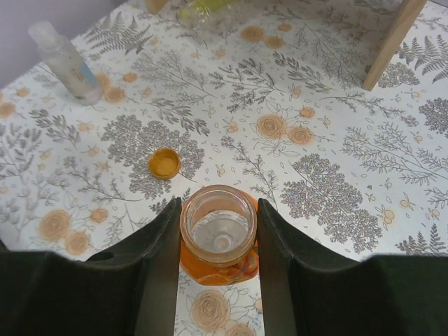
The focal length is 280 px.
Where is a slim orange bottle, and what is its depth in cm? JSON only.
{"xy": [218, 217], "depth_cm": 14.0}
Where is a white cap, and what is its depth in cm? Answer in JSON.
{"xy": [43, 31], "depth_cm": 31.4}
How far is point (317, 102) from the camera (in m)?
0.385
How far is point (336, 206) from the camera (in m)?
0.323
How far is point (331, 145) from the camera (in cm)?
35.6
